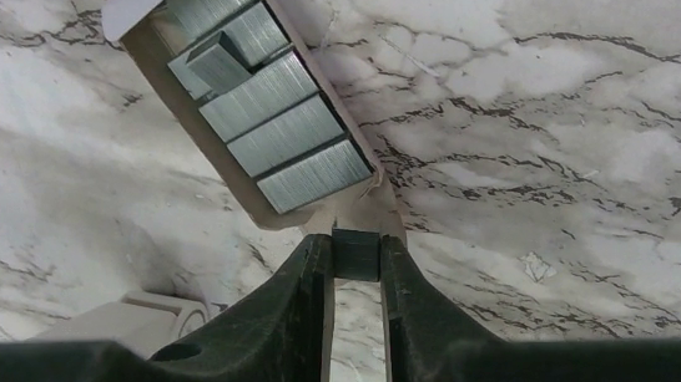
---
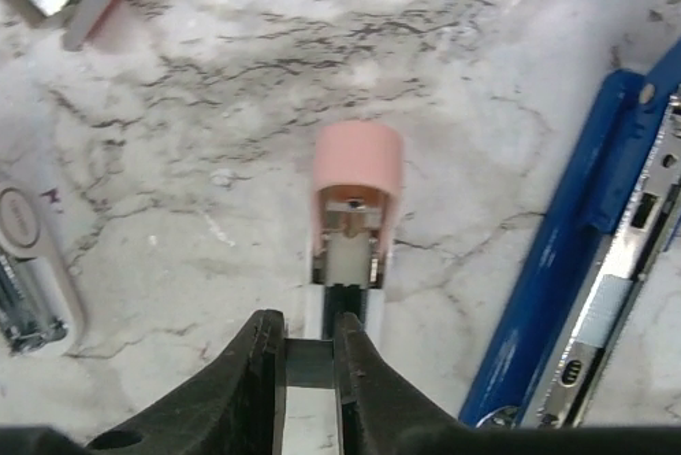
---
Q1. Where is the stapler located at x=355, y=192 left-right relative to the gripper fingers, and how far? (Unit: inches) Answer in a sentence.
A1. The lateral offset of the stapler located at x=355, y=192 from the gripper fingertips is 0.4 inches to the right.

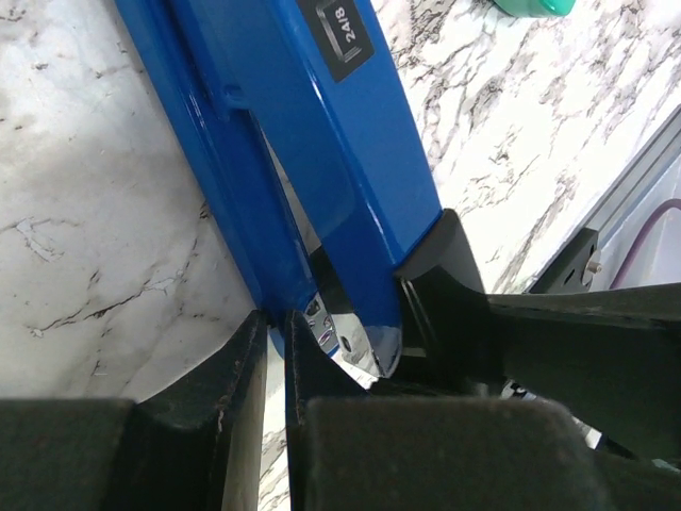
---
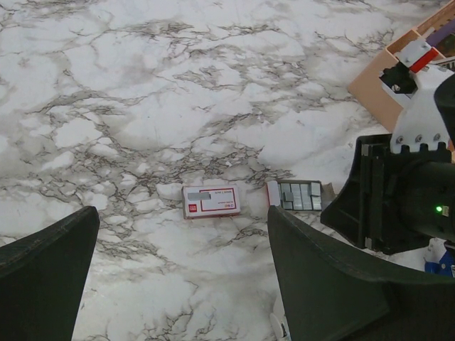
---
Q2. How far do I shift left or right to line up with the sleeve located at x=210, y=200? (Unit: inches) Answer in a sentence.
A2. The horizontal offset in the image from the tool tip to the sleeve located at x=210, y=200 is 1.0 inches to the right.

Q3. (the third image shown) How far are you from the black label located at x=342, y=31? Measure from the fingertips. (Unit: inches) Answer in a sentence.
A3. The black label located at x=342, y=31 sits 3.6 inches from the gripper's fingertips.

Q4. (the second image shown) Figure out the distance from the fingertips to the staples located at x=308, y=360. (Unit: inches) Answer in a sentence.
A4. The gap from the gripper tips to the staples located at x=308, y=360 is around 0.5 inches.

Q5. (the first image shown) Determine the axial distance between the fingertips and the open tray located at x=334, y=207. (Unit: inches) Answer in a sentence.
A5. The approach-axis offset between the TCP and the open tray located at x=334, y=207 is 0.5 inches.

